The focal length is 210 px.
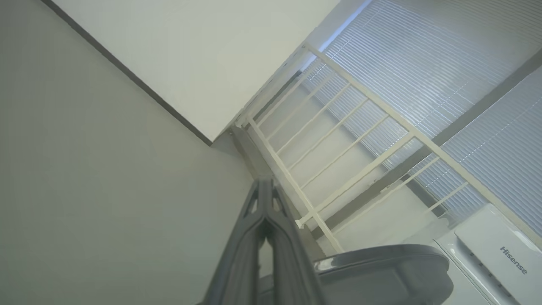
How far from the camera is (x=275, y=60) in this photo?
107.8 centimetres

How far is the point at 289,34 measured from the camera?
101.9 centimetres

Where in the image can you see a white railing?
(339, 139)
